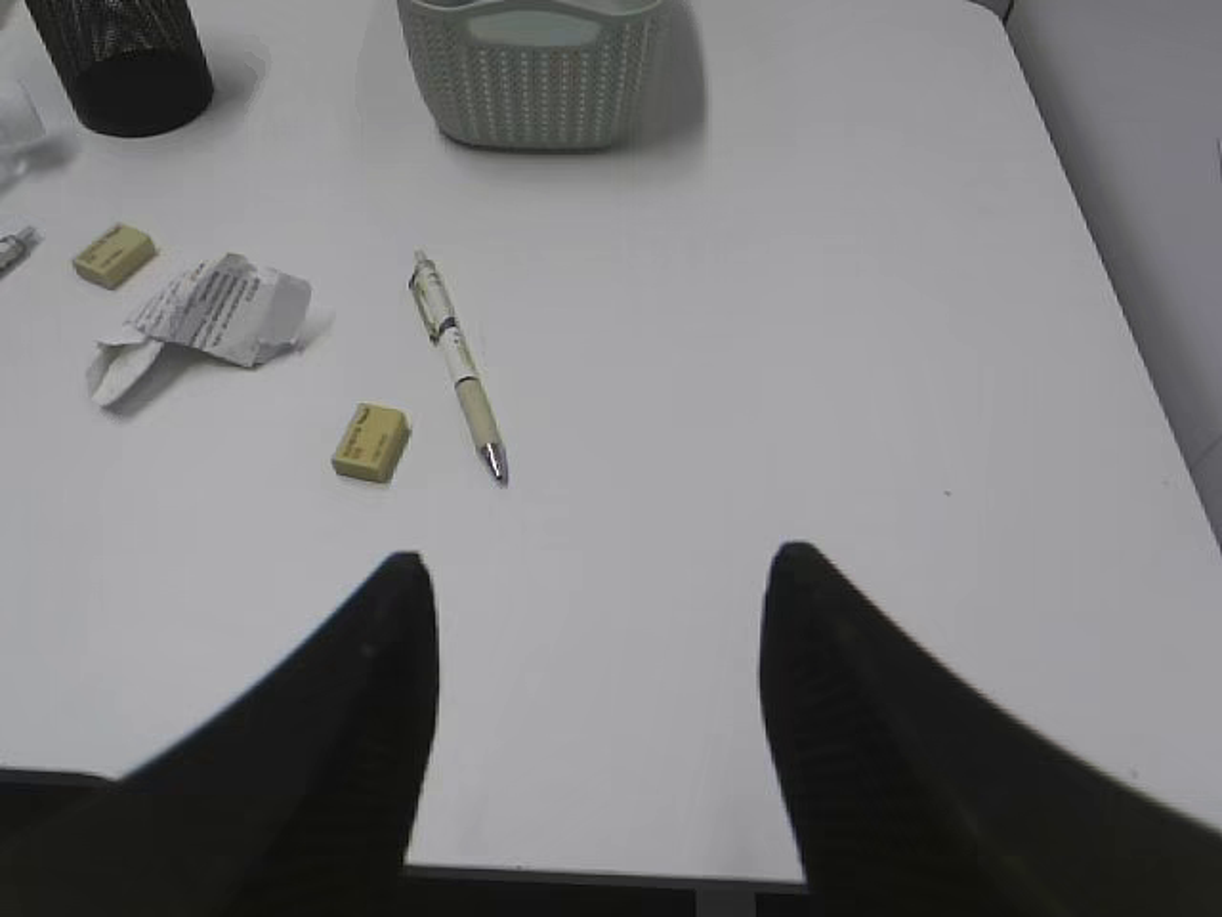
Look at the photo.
The span of the eraser from edge to edge is 2.5 cm.
The pen is at a depth of 43.2 cm.
The image puts the waste paper at a depth of 41.8 cm.
The eraser has a depth from the camera of 40.0 cm.
Between the pen at x=459, y=362 and the eraser at x=371, y=438, the distance is 5.7 cm.
